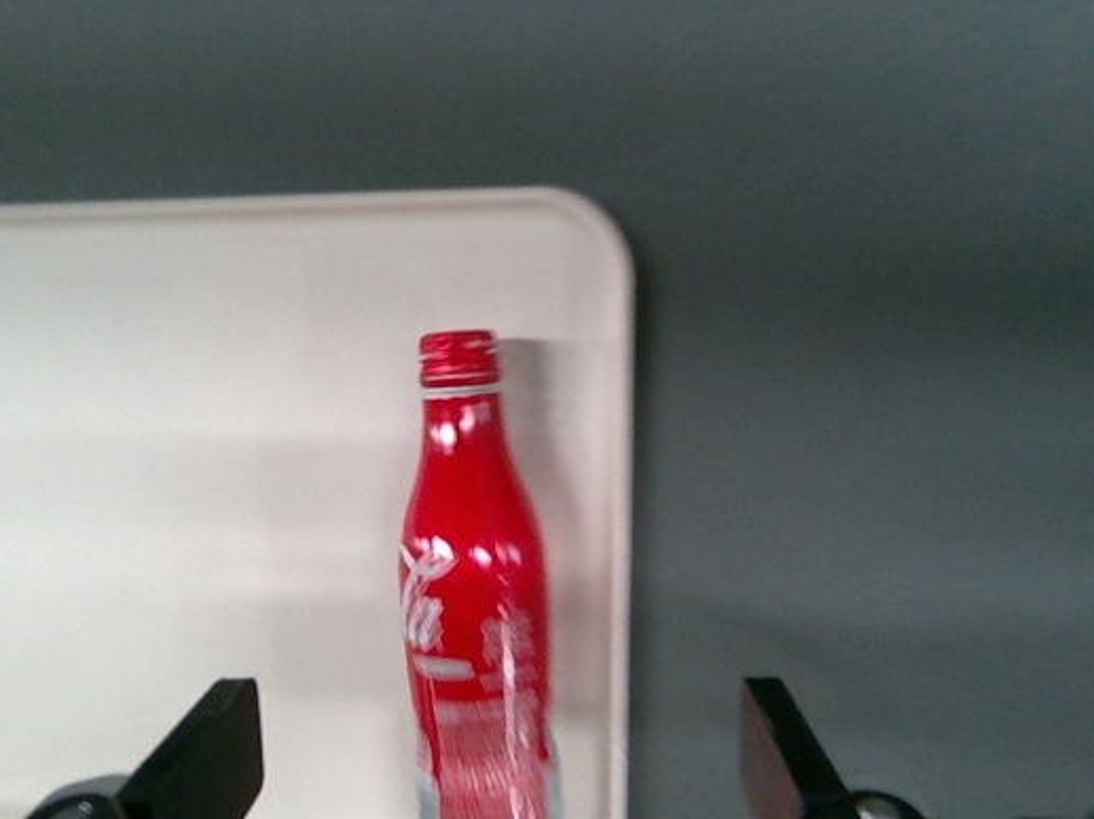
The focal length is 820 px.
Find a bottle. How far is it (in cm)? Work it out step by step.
Location: (475, 583)
Opposite edges: (402, 619), (545, 608)
Size in the image = √((545 - 402)² + (619 - 608)²) = 143 px
Real size ≈ 5.1 cm
Depth = focal length · real size / size in the image = 820 · 5.1 / 143 = 29.2 cm
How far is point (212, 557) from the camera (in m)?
0.35
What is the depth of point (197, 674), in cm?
35.3
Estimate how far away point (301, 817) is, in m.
0.34
